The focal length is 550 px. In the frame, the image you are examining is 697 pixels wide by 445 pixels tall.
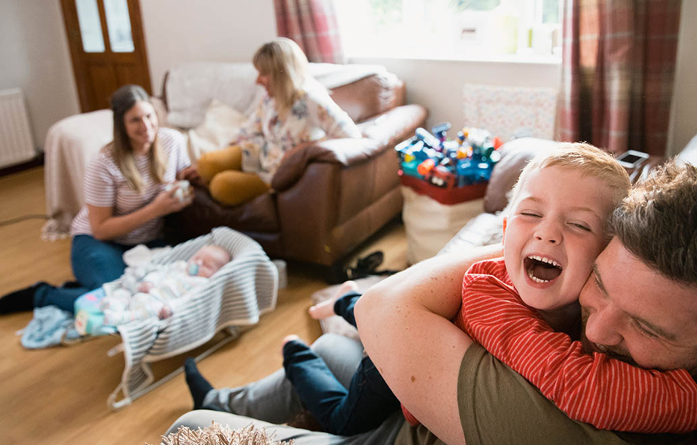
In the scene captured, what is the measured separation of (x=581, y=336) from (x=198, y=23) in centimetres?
417

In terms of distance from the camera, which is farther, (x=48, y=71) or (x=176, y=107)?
(x=48, y=71)

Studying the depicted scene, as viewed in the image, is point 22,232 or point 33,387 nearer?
point 33,387

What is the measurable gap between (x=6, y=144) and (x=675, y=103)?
489 centimetres

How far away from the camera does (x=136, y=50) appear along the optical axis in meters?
4.73

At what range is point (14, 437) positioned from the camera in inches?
70.0

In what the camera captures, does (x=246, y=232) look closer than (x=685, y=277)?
No

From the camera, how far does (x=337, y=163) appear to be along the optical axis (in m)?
2.45

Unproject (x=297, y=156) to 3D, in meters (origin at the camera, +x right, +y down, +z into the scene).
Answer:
(-0.24, -0.31, 2.53)

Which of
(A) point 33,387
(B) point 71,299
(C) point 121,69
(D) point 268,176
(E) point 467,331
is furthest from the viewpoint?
(C) point 121,69

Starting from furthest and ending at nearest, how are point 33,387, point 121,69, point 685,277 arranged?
point 121,69, point 33,387, point 685,277

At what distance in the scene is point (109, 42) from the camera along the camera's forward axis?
16.0 ft

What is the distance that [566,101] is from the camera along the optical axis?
272 cm

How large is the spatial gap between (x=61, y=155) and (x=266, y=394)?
2.52 metres

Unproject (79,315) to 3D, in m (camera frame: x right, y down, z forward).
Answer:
(-0.92, 0.32, 1.88)

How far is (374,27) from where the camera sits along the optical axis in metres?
3.75

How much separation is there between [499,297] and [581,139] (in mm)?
2244

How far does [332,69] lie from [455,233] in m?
1.35

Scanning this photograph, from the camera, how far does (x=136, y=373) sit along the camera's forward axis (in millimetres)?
1935

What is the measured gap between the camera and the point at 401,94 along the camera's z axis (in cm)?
338

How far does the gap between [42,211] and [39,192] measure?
21.0 inches

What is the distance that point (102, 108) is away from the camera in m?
5.21

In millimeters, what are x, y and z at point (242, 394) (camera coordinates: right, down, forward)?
(-300, 486, 1554)
